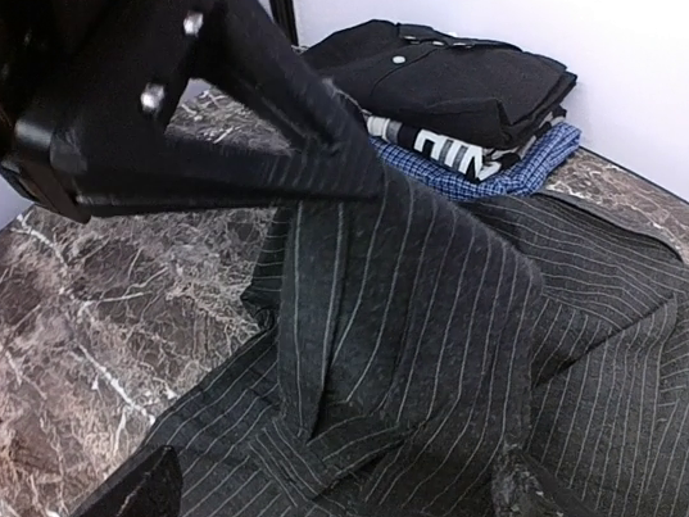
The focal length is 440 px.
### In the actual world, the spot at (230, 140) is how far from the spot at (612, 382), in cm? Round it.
47 cm

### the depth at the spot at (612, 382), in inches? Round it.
10 in

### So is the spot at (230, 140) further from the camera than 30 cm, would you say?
yes

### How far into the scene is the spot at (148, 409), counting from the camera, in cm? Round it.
30 cm

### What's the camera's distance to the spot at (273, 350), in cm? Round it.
32 cm

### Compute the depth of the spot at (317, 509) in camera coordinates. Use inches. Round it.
10 in

